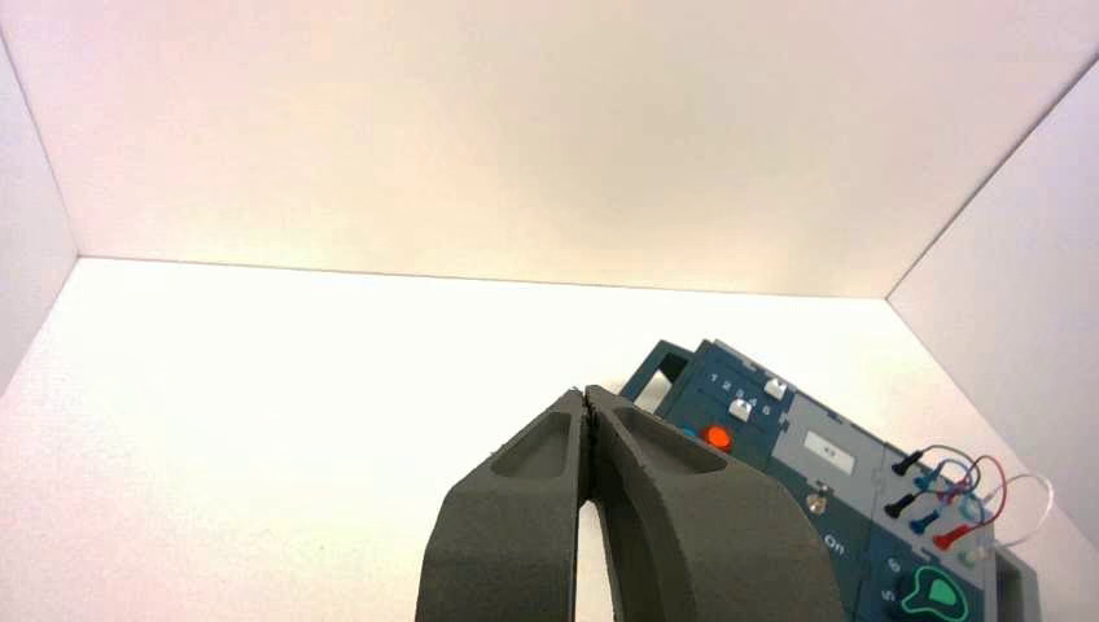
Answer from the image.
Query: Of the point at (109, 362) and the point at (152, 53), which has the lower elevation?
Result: The point at (109, 362) is lower.
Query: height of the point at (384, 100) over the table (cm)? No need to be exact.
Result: It's 22 centimetres up.
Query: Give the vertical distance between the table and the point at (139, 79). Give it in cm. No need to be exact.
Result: Its height is 21 centimetres.
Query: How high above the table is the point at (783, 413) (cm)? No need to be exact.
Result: It's 9 centimetres up.
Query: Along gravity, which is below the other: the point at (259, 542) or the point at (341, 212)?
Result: It's the point at (259, 542).
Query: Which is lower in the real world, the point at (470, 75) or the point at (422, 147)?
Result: It's the point at (422, 147).
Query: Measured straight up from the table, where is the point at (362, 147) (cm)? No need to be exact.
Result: It's 17 centimetres up.
